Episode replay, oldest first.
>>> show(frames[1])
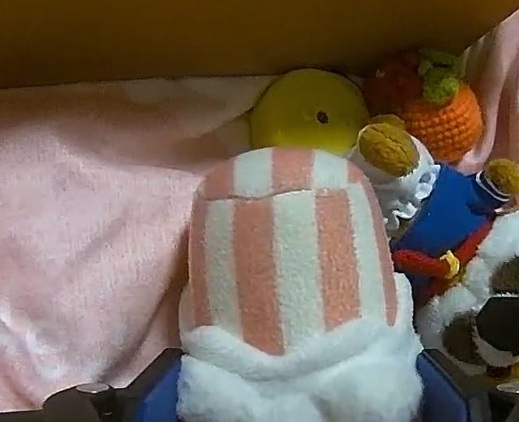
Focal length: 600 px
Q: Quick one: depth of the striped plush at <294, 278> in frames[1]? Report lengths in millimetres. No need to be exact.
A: Approximately 137 mm
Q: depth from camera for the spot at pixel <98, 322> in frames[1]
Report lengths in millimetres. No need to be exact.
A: Approximately 164 mm
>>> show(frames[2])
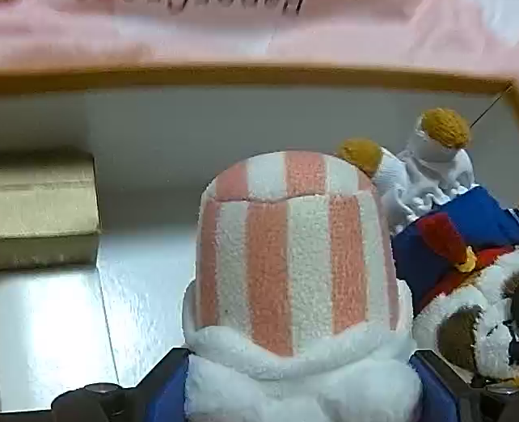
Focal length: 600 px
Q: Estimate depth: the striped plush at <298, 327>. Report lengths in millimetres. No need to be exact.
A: Approximately 133 mm
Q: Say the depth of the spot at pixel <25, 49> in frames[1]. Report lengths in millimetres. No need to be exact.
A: Approximately 174 mm
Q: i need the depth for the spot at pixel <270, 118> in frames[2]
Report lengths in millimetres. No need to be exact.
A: Approximately 308 mm
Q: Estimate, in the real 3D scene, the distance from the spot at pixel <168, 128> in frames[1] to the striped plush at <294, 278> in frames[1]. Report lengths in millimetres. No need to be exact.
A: Approximately 96 mm
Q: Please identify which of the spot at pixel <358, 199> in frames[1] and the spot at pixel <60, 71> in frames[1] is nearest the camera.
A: The spot at pixel <358, 199> in frames[1]
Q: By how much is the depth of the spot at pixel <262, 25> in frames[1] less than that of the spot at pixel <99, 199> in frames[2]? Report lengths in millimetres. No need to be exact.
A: 130 mm
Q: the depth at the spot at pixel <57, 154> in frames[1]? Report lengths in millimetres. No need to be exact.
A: Approximately 185 mm
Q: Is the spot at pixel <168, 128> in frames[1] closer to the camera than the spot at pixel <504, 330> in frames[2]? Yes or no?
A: No
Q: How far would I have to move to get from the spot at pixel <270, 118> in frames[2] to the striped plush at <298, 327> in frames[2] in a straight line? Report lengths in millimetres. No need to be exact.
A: Approximately 190 mm
